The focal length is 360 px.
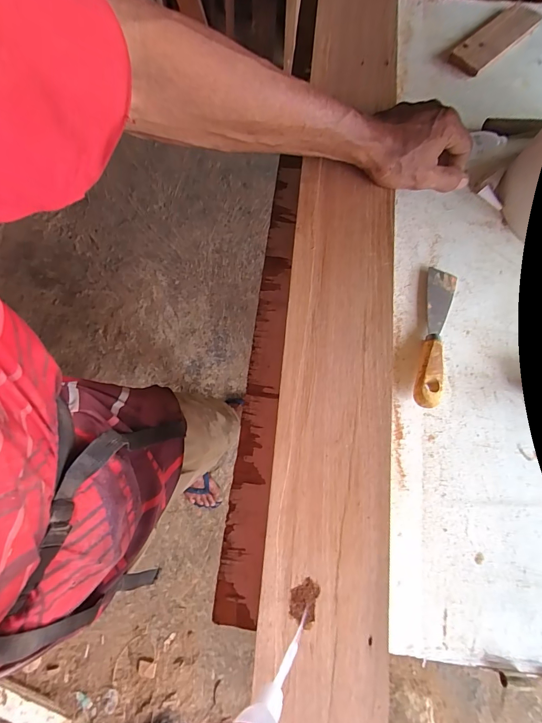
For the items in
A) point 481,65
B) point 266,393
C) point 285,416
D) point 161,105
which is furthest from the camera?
point 481,65

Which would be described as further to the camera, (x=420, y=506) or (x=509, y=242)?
(x=509, y=242)

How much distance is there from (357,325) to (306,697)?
310 millimetres

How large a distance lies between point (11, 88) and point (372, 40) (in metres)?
0.465

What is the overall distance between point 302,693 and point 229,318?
3.803ft

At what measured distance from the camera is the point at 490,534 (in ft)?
1.188

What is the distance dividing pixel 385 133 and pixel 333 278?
150 millimetres

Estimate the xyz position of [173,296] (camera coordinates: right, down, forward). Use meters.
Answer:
(-0.378, -0.251, 1.374)

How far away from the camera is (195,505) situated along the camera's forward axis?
1183 millimetres

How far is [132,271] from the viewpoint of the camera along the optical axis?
1.402 metres

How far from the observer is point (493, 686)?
107.3 cm

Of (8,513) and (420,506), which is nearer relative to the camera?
(8,513)

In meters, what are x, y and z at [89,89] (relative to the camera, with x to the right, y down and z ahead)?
(-0.110, -0.164, 0.212)

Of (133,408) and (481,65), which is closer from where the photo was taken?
(133,408)

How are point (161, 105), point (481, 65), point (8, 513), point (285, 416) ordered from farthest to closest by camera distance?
point (481, 65), point (285, 416), point (161, 105), point (8, 513)

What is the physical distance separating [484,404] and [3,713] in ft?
4.952

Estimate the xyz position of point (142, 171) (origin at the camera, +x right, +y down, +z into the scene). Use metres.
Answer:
(-0.565, -0.836, 1.553)

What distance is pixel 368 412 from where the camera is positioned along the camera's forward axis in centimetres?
33.5

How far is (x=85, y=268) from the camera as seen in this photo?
4.615 ft

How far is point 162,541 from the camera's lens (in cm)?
116.6

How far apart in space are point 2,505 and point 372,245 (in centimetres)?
38.7

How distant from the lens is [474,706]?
3.451 ft

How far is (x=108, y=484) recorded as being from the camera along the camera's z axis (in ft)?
1.239
